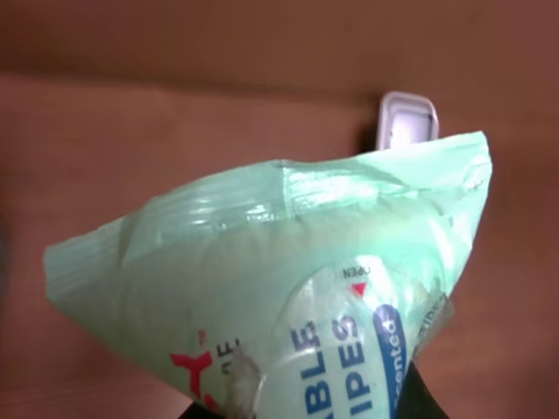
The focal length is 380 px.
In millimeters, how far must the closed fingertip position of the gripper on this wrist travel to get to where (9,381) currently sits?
449

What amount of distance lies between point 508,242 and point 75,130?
2.164 feet

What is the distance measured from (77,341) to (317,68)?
0.469 meters

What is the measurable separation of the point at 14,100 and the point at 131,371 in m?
0.359

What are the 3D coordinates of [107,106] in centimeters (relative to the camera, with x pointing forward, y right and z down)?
(51.5, -22.4, -13.5)

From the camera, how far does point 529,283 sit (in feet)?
1.902

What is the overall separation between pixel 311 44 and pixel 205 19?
0.466 ft

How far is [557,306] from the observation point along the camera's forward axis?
580 millimetres

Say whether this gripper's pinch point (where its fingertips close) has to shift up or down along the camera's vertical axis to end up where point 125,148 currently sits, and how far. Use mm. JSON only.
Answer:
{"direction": "up", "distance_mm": 113}

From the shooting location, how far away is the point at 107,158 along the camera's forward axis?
1.624 feet

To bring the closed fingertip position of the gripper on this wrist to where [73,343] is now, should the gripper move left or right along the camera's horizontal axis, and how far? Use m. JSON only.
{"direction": "left", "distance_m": 0.232}

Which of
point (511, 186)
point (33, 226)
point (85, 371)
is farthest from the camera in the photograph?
point (511, 186)

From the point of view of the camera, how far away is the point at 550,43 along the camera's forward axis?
525mm

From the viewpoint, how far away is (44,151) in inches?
18.96

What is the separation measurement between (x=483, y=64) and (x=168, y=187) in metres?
0.507

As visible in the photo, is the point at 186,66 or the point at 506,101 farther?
the point at 506,101

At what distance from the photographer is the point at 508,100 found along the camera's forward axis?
656 millimetres

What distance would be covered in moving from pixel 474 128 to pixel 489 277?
0.263 meters

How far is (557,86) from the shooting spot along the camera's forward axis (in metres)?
0.622

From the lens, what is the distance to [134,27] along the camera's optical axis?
1.558 ft

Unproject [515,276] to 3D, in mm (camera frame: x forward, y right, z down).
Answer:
(578, 381, 108)

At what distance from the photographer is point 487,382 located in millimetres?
519

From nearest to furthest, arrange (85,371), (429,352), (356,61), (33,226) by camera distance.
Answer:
(85,371) → (33,226) → (429,352) → (356,61)

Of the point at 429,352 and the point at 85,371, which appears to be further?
the point at 429,352

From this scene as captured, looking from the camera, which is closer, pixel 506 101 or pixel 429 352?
pixel 429 352

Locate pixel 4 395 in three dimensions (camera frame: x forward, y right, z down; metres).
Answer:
(0.407, -0.281, 0.190)

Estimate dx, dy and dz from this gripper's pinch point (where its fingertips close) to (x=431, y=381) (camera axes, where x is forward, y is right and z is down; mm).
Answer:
(408, 203, 203)
